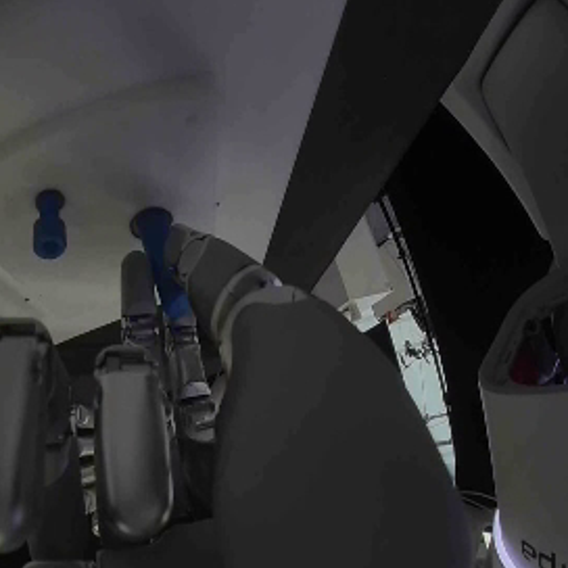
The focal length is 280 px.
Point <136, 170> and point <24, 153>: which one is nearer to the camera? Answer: point <24, 153>
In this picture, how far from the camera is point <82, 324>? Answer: 7.1 inches
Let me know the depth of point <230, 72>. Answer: 3.9 inches
